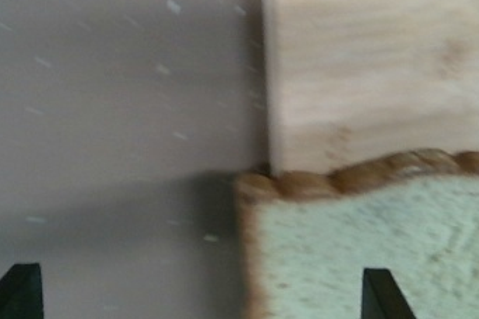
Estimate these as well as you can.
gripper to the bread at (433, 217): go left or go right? right
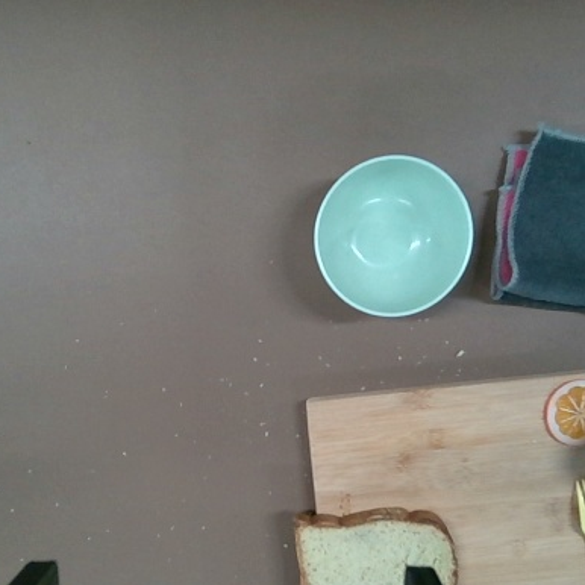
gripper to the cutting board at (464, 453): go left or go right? right
